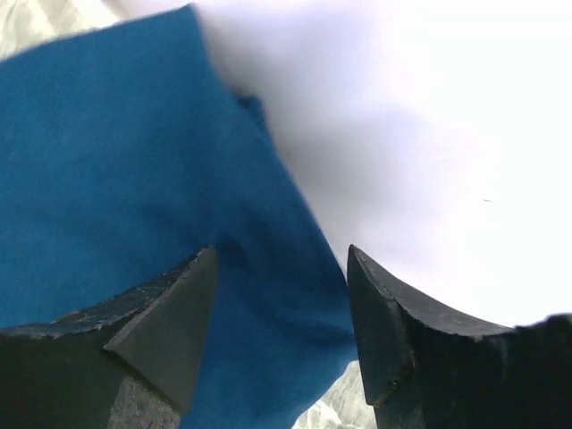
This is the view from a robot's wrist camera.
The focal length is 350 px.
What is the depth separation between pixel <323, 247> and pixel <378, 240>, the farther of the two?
roughly 1.4 inches
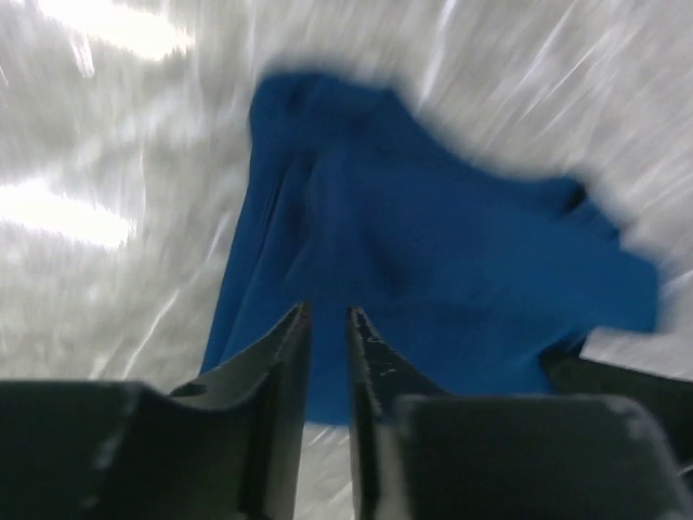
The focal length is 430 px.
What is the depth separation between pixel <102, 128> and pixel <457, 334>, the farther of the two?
roughly 2.3 inches
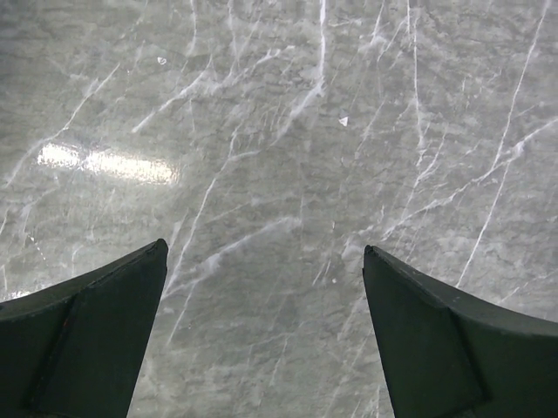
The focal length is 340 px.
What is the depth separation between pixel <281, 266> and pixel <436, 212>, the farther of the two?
roughly 1.9 inches
